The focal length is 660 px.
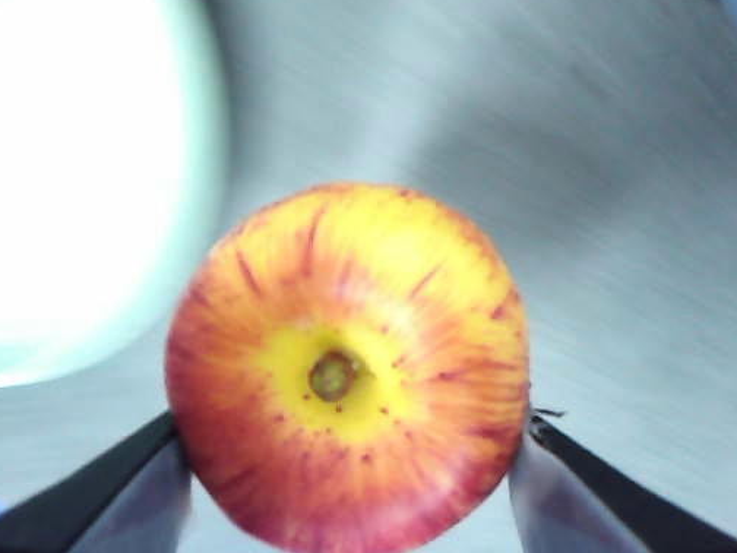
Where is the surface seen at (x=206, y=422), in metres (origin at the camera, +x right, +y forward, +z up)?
(-0.028, 0.111, -0.025)

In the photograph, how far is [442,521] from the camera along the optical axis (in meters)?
0.109

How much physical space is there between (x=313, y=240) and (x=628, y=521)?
0.207 feet

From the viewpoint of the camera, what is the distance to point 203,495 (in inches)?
10.23

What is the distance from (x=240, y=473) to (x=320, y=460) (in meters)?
0.014

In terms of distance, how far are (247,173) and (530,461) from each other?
159mm

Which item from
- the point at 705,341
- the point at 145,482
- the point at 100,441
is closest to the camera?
the point at 145,482

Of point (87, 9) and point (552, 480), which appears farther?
point (87, 9)

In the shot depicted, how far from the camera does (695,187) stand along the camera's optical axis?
0.227 meters

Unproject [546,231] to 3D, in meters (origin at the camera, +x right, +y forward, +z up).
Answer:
(0.062, 0.233, 0.016)

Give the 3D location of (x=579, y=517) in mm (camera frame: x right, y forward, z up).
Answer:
(34, 105, -38)

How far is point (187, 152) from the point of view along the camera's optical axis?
0.217 m

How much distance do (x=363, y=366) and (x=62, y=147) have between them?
0.176 m

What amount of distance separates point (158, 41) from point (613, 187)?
0.159 meters

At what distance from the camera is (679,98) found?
0.731 feet

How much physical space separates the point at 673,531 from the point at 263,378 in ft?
0.208

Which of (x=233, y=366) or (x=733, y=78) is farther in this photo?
(x=733, y=78)

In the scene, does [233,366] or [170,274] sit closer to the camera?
[233,366]

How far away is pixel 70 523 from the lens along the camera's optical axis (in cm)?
8.7

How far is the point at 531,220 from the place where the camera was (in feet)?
0.763

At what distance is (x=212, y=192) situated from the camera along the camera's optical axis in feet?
0.790

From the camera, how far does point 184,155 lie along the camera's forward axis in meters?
0.217

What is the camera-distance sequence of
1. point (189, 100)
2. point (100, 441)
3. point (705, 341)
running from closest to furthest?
point (189, 100)
point (705, 341)
point (100, 441)
